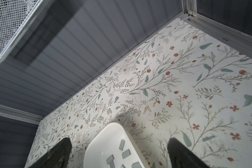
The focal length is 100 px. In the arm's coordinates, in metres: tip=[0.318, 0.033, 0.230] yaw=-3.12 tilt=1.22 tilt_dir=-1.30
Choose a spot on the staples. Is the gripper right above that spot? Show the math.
Staples: at (126, 153)
Where the gripper would land: (170, 159)
Gap right in the picture ≈ -0.120 m
Gap up in the picture ≈ 0.019 m
Picture right, in the arm's axes = (cos(yaw), sin(yaw)) = (cos(-3.12), sin(-3.12)) = (-1.000, -0.022)
Picture up, in the arm's axes = (-sin(yaw), cos(yaw)) = (0.022, -1.000)
Move = gap right × picture right + gap up × picture up = -0.120 × (-1.000, -0.022) + 0.019 × (0.022, -1.000) = (0.120, -0.016) m
Target = tip + move = (0.318, 0.033) + (0.120, -0.016) = (0.438, 0.017) m
Length of the move = √(0.120² + (-0.016)²) = 0.121 m
Lined up (within 0.02 m)? 0.121 ≥ 0.02, so no
